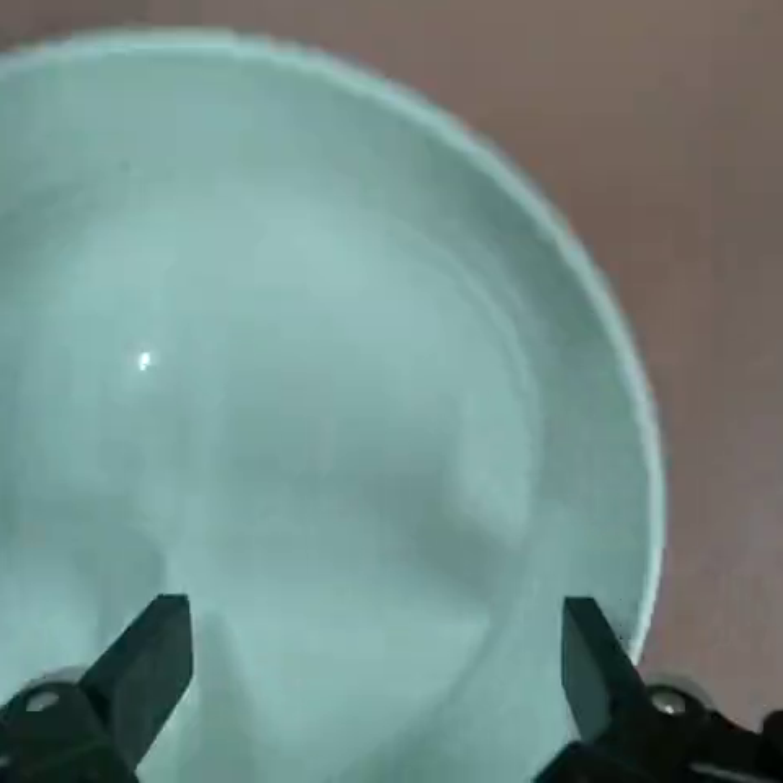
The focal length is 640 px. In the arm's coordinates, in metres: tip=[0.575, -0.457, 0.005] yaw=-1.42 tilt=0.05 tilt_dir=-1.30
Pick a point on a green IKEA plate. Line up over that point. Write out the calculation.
Green IKEA plate: at (250, 343)
Where the gripper would land: (381, 588)
Offset right in the picture ≈ -0.032 m
Offset up in the picture ≈ 0.064 m
Picture right, in the arm's axes = (cos(yaw), sin(yaw)) = (cos(-1.42), sin(-1.42)) = (0.150, -0.989)
Picture up, in the arm's axes = (-sin(yaw), cos(yaw)) = (0.989, 0.150)
Move = offset right * picture right + offset up * picture up = -0.032 * (0.150, -0.989) + 0.064 * (0.989, 0.150) = (0.058, 0.041) m
New position = tip + move = (0.575, -0.457) + (0.058, 0.041) = (0.633, -0.416) m
Distance to move = sqrt(0.058^2 + 0.041^2) = 0.071 m
Lined up already (within 0.02 m)? 0.071 >= 0.02, so no
